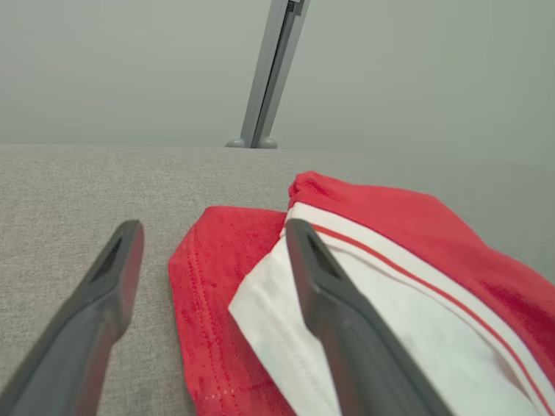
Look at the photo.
### Measure how much further back pixel (448,9) is relative to pixel (519,292).
Options: 26.3 cm | 51.5 cm
51.5 cm

### Please tell me whether pixel (20,170) or pixel (1,13) is farther from the camera.
Options: pixel (1,13) | pixel (20,170)
pixel (1,13)

### whats closer to the camera pixel (397,45) or pixel (167,226)
Options: pixel (167,226) | pixel (397,45)
pixel (167,226)

### What depth would a depth sensor at the camera report for pixel (536,356)?
Options: 24.8 cm | 35.2 cm | 17.5 cm
17.5 cm

